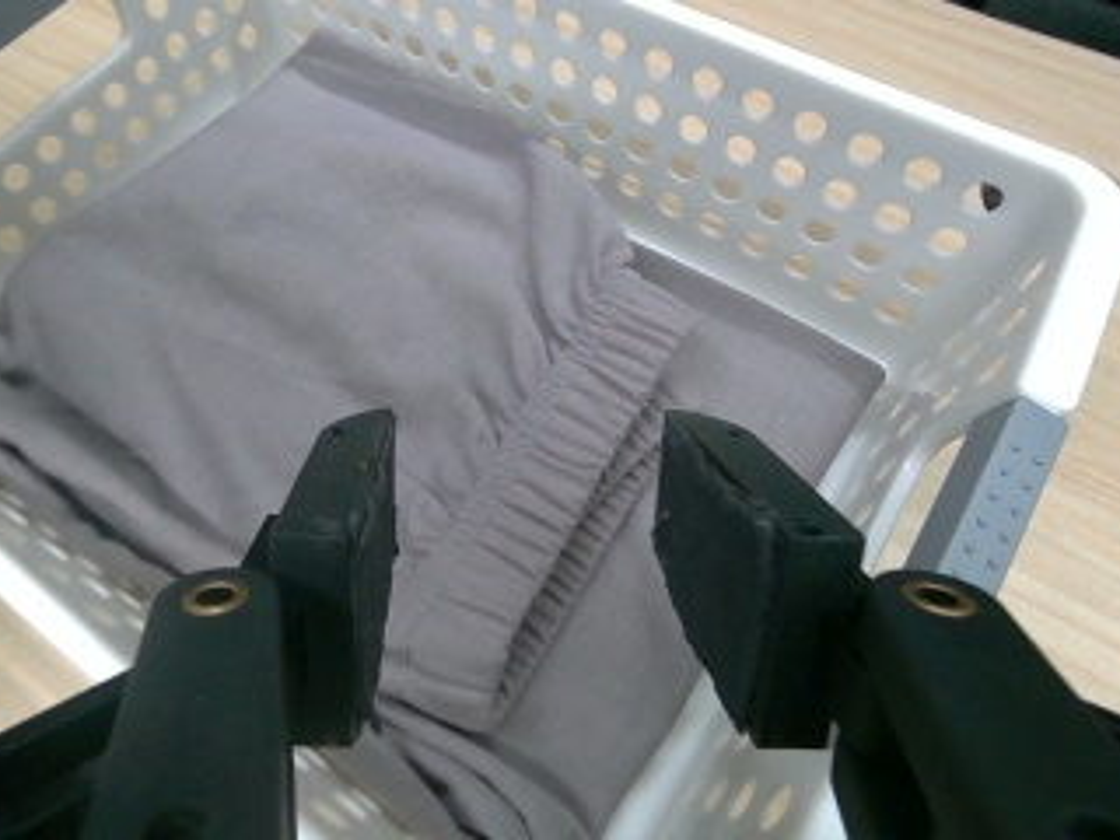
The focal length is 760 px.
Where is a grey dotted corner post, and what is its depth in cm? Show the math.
Location: (995, 488)
Endpoints: (948, 473), (1030, 512)
Size in the image = sqrt((1030 - 948)^2 + (512 - 473)^2) = 91 px
Physical size ≈ 1.7 cm
Distance from the camera = focal length * physical size / size in the image = 760 * 1.7 / 91 = 14.2 cm
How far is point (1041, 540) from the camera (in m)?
0.216
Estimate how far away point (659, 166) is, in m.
0.238
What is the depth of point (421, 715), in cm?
18.4
